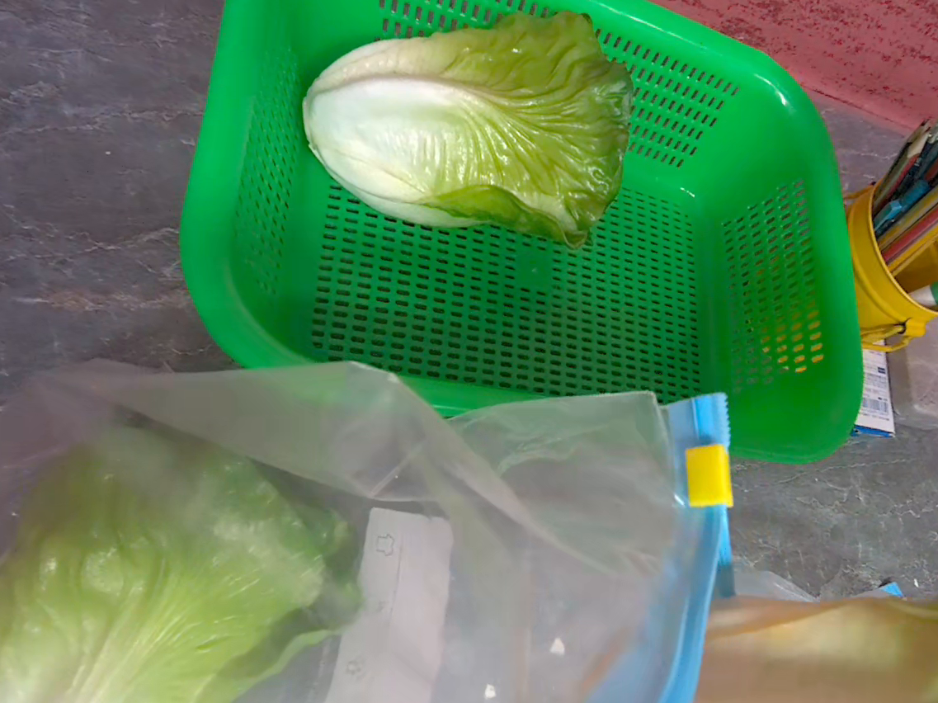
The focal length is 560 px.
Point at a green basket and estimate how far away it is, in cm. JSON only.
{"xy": [703, 296], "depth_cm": 44.0}
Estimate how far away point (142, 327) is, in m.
0.300
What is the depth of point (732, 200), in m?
0.437
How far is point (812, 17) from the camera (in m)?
0.506
